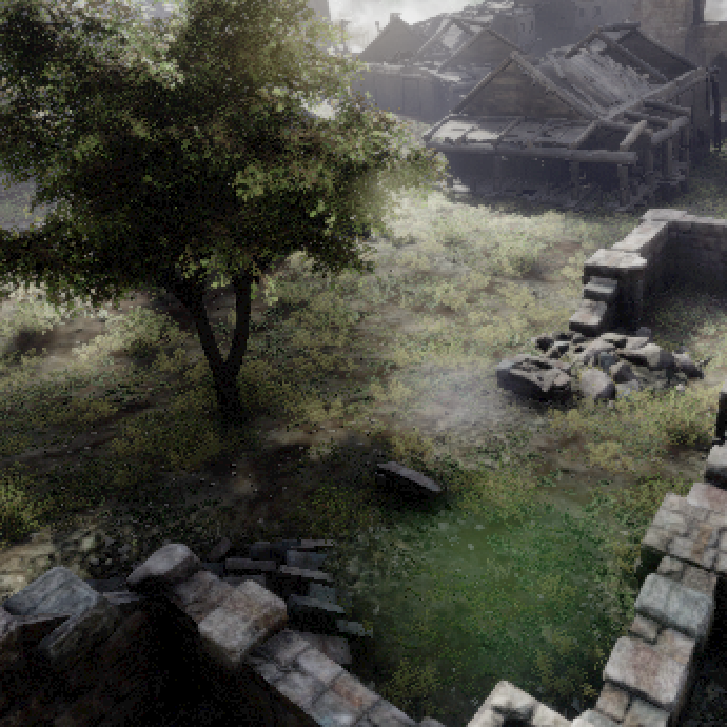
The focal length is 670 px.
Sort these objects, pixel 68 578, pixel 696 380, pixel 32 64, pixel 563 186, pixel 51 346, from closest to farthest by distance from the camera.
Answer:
pixel 68 578, pixel 32 64, pixel 696 380, pixel 51 346, pixel 563 186

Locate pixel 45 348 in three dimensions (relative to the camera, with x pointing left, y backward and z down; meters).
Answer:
(8.27, -18.64, -0.52)

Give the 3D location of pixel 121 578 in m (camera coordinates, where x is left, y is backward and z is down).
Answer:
(3.64, -11.20, 3.20)

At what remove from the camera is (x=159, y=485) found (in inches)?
529

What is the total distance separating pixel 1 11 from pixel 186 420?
27.3 ft

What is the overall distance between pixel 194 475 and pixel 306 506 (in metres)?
2.43

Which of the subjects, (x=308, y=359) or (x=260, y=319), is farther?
(x=260, y=319)

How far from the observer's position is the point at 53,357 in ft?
61.1

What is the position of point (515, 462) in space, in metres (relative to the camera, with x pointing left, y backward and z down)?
(-3.15, -13.90, 1.96)

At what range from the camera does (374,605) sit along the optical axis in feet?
35.9

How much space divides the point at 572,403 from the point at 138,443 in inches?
376

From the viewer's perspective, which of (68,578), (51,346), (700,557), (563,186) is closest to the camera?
(68,578)

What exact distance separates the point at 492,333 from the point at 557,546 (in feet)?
27.1

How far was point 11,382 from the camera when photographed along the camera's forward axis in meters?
17.6

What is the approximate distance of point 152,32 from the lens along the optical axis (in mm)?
10154

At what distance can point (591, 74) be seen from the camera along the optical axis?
3329 cm

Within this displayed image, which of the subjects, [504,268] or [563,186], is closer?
[504,268]

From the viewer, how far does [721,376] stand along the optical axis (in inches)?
656

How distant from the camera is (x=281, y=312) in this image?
2041 cm

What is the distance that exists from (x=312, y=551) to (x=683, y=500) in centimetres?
606

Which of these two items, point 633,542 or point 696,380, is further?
point 696,380

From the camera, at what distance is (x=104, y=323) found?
19792 mm

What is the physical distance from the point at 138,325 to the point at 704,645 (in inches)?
610
